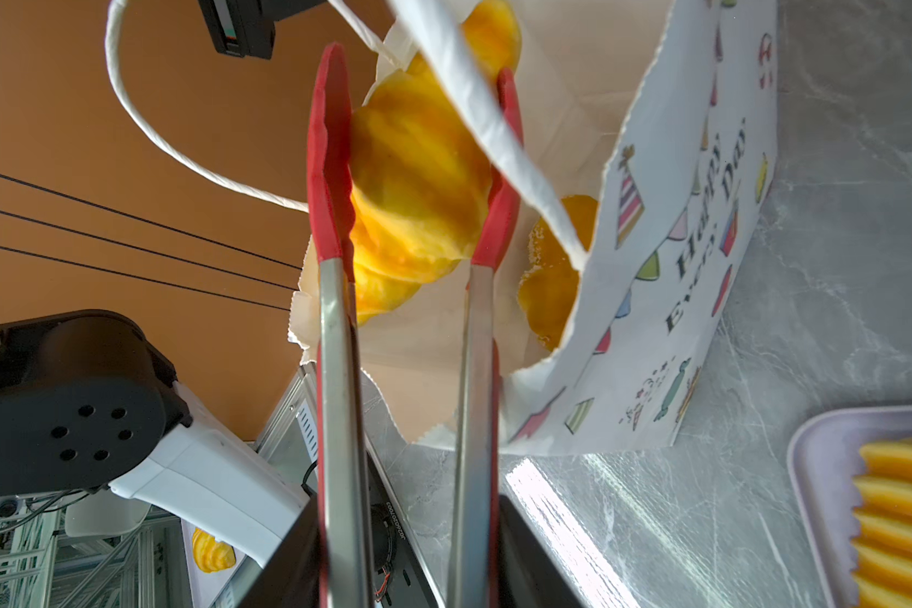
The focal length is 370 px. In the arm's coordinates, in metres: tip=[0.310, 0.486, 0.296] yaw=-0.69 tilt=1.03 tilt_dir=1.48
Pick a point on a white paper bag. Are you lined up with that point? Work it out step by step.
White paper bag: at (652, 74)
Where the gripper would land if it went straight down: (656, 463)
Error right in the image ≈ 0.068 m
Error up in the image ≈ 0.096 m
Image right, in the arm's axes = (cos(yaw), sin(yaw)) = (cos(-0.69), sin(-0.69)) = (0.771, -0.637)
Image up, in the arm's axes = (-sin(yaw), cos(yaw)) = (0.637, 0.771)
Move = error right * image right + error up * image up = 0.068 * (0.771, -0.637) + 0.096 * (0.637, 0.771) = (0.114, 0.031) m
Target = tip + move = (0.310, 0.486) + (0.114, 0.031) = (0.424, 0.517) m
Distance to move = sqrt(0.114^2 + 0.031^2) = 0.118 m
Lined up (within 0.02 m)? 0.118 >= 0.02, so no
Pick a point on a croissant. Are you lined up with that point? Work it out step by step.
Croissant: at (419, 167)
Where the gripper would land if it went straight down: (656, 463)
Error right in the image ≈ 0.009 m (measured parallel to the ground, though from here the point appears left of the landing spot)
Error up in the image ≈ 0.091 m
Image right, in the arm's axes = (cos(yaw), sin(yaw)) = (cos(-0.69), sin(-0.69)) = (0.771, -0.637)
Image up, in the arm's axes = (-sin(yaw), cos(yaw)) = (0.637, 0.771)
Move = error right * image right + error up * image up = 0.009 * (0.771, -0.637) + 0.091 * (0.637, 0.771) = (0.065, 0.064) m
Target = tip + move = (0.310, 0.486) + (0.065, 0.064) = (0.375, 0.550) m
Distance to move = sqrt(0.065^2 + 0.064^2) = 0.091 m
Lined up (within 0.02 m)? 0.091 >= 0.02, so no
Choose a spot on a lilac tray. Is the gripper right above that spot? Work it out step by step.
Lilac tray: at (831, 436)
Where the gripper would land if it went straight down: (656, 463)
Error right in the image ≈ 0.096 m
Error up in the image ≈ 0.020 m
Image right, in the arm's axes = (cos(yaw), sin(yaw)) = (cos(-0.69), sin(-0.69)) = (0.771, -0.637)
Image up, in the arm's axes = (-sin(yaw), cos(yaw)) = (0.637, 0.771)
Move = error right * image right + error up * image up = 0.096 * (0.771, -0.637) + 0.020 * (0.637, 0.771) = (0.087, -0.046) m
Target = tip + move = (0.310, 0.486) + (0.087, -0.046) = (0.397, 0.440) m
Distance to move = sqrt(0.087^2 + (-0.046)^2) = 0.098 m
Lined up (within 0.02 m)? 0.098 >= 0.02, so no
